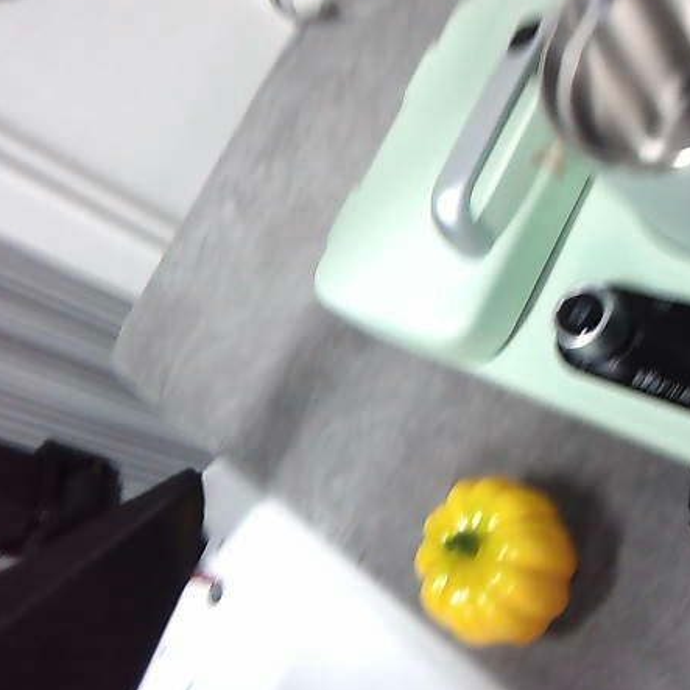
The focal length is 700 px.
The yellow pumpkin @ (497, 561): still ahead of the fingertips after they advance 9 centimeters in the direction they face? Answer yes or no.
Yes.
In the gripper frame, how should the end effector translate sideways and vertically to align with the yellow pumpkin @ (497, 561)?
Right: 2.4 centimeters; down: 15.8 centimeters.
